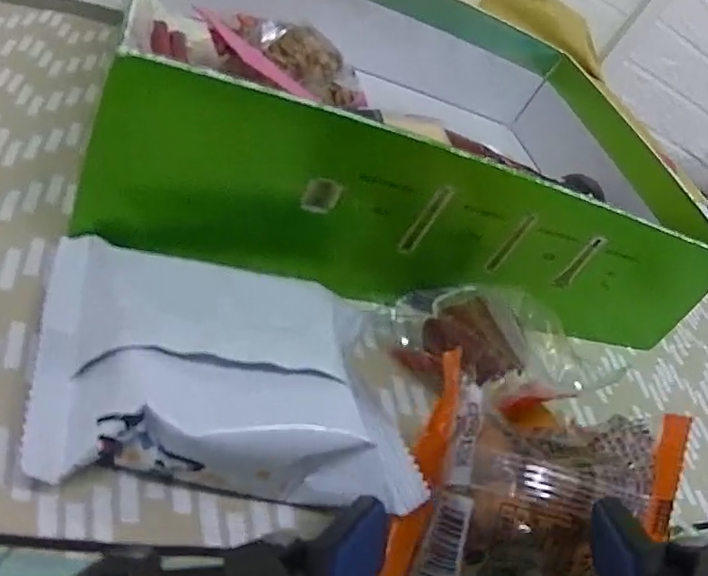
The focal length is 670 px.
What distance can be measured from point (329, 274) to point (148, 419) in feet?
0.32

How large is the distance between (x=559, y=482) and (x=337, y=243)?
0.345ft

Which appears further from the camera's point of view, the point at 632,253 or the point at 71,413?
the point at 632,253

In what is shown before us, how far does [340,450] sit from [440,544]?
0.109ft

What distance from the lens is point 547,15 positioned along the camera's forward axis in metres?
0.75

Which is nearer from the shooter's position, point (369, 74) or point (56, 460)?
point (56, 460)

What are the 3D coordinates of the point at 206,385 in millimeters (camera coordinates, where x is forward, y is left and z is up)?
(152, 35, -22)

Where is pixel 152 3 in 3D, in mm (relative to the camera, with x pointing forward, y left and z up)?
(329, 116, 152)

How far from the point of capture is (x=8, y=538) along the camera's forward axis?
0.13 m

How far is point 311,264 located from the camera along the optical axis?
0.22 meters

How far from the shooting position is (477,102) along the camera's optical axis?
0.43 m

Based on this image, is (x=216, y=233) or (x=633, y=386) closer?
(x=216, y=233)

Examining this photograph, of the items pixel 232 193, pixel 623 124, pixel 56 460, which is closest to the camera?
pixel 56 460

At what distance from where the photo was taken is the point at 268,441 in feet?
0.50

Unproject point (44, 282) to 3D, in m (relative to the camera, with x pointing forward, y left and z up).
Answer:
(0.183, 0.092, 0.003)

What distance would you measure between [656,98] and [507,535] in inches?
36.16

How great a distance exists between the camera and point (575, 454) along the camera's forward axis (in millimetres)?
157

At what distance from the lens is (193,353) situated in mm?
155

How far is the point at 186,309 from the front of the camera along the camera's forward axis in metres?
0.16

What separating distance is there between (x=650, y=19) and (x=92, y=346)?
871mm

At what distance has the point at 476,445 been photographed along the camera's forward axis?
6.28 inches

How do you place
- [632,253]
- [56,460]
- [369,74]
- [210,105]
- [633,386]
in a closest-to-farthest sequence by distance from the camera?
[56,460] < [210,105] < [632,253] < [633,386] < [369,74]

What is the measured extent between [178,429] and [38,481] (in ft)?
0.13
